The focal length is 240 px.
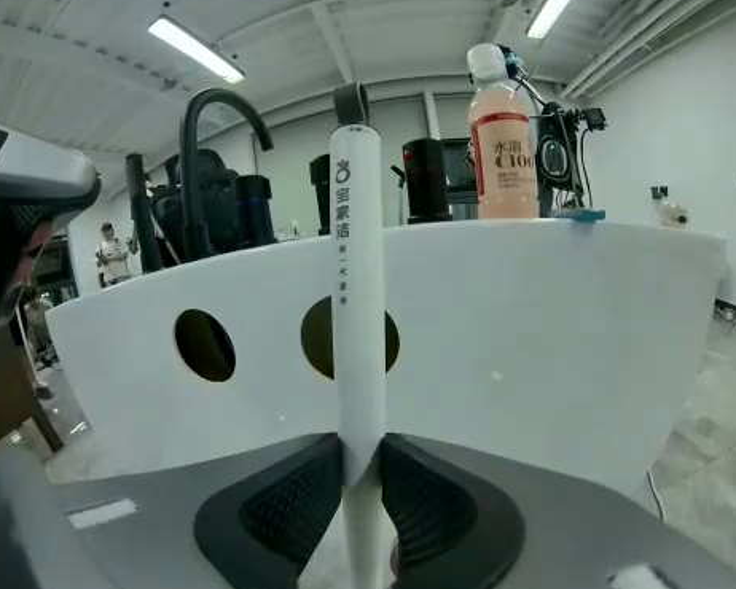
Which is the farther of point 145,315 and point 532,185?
point 145,315

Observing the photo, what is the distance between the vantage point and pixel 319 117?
2942mm

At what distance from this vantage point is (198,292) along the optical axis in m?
0.25

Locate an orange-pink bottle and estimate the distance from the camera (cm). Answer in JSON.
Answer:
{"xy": [502, 137], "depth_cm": 18.5}

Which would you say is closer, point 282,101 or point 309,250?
point 309,250

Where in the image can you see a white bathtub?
[539,330]

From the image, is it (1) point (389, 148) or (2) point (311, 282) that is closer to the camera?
(2) point (311, 282)

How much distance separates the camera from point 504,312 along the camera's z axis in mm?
207

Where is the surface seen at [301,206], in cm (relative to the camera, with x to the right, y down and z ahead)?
(-93.0, -126.1, 326.2)

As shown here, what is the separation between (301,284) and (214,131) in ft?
13.69

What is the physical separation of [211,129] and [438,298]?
429.0cm

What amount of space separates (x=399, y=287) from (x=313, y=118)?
3.77 m

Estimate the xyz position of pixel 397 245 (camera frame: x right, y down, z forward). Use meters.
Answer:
(0.025, -0.042, 0.205)

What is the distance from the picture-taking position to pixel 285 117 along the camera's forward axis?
2.91 meters

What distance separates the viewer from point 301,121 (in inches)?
117.26

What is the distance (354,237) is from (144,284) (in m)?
0.33

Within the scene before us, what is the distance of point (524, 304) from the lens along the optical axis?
0.666 ft

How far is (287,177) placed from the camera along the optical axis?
10.469 ft

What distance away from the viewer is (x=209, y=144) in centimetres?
308.1
